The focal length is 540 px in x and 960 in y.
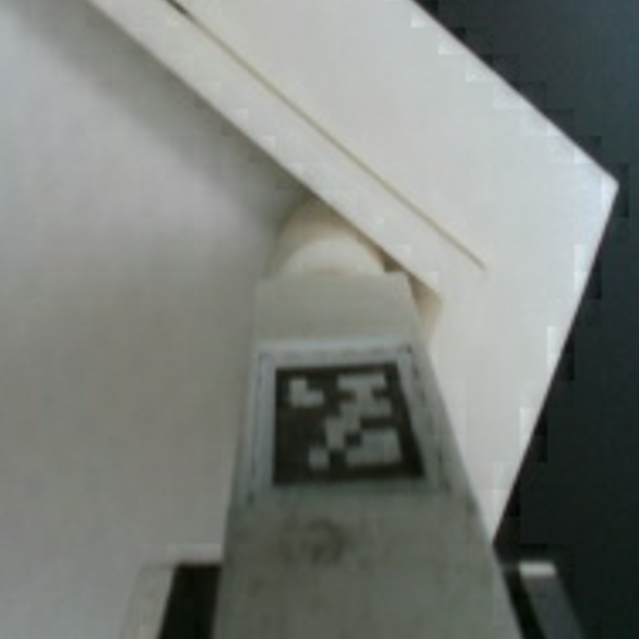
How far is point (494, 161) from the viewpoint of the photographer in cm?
11.3

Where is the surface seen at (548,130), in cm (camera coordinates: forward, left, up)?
(11.2, -4.7, 2.2)

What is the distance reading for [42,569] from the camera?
0.529 feet

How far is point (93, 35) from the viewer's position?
13.3 cm

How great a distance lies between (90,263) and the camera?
0.472 ft

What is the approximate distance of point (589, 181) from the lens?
0.114m

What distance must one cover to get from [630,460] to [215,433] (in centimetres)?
11.8

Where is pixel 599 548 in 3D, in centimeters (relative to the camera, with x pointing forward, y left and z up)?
(16.0, -8.2, -3.8)

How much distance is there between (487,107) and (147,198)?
0.085m

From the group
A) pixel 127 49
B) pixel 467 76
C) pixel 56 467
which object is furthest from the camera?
pixel 56 467

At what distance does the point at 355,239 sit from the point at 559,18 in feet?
0.203

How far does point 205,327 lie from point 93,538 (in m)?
0.052

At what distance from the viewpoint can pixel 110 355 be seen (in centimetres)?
14.8

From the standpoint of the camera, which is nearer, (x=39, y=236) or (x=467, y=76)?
(x=467, y=76)

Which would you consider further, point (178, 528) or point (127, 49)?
point (178, 528)

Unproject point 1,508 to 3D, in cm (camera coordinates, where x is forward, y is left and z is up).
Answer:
(15.8, 9.4, -3.1)

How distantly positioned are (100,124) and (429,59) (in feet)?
0.274

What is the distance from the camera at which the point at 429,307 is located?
0.120 metres

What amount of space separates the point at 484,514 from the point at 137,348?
94 millimetres

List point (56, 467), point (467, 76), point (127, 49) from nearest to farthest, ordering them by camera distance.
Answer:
point (467, 76) < point (127, 49) < point (56, 467)

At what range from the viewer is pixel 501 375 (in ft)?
0.396

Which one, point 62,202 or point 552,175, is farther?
point 62,202

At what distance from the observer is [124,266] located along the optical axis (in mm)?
144
